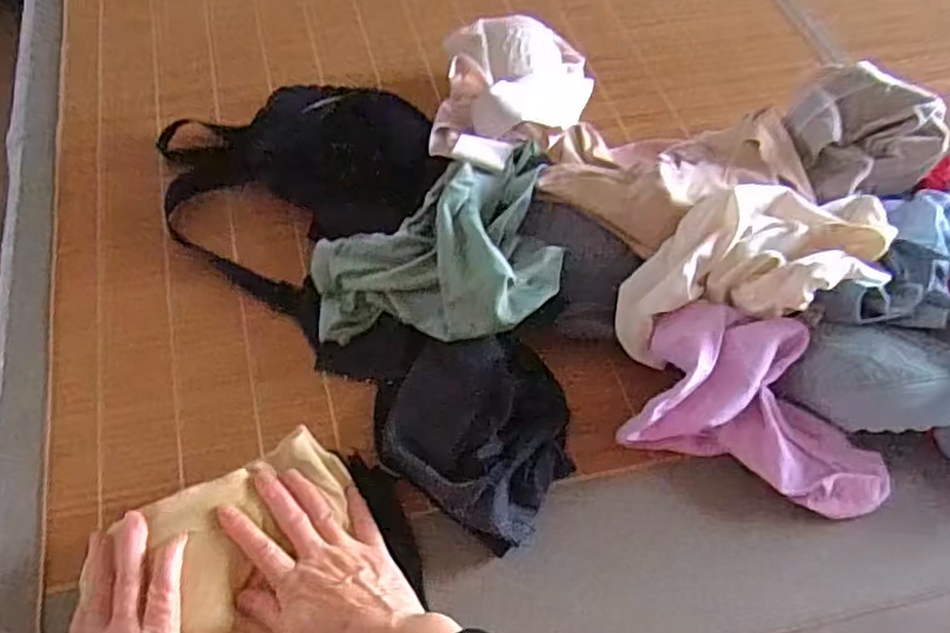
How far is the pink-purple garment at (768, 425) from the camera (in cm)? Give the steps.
Opposite edges: (646, 403), (891, 490)
True size ≈ 19.8 cm
Apparent size = √((891 − 646)² + (490 − 403)²) = 260 px
Focal length ≈ 700 px
Distance from the camera = focal length × true size / apparent size = 700 × 19.8 / 260 = 53.3 cm
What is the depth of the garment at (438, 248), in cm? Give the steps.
Opposite edges: (310, 256), (564, 256)
True size ≈ 21.8 cm
Apparent size = 564 − 310 = 254 px
Distance from the camera = focal length × true size / apparent size = 700 × 21.8 / 254 = 60.1 cm
